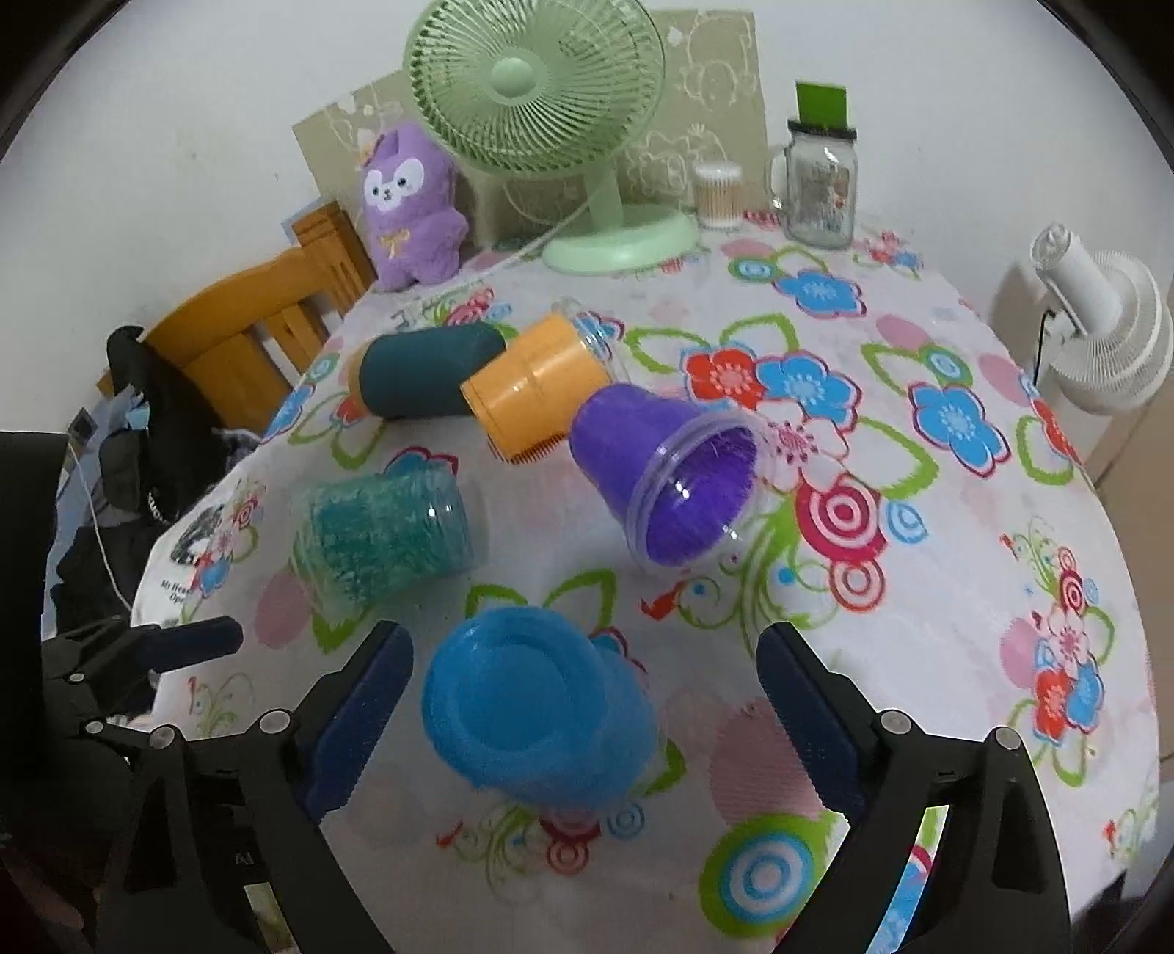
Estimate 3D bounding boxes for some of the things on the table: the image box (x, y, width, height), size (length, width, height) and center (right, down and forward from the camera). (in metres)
- blue cup: [422, 607, 235, 205]; [0.060, 0.051, 0.082]; [-0.008, 0.084, 0.134] m
- purple cup: [570, 384, 203, 186]; [0.075, 0.073, 0.074]; [0.038, -0.010, 0.205] m

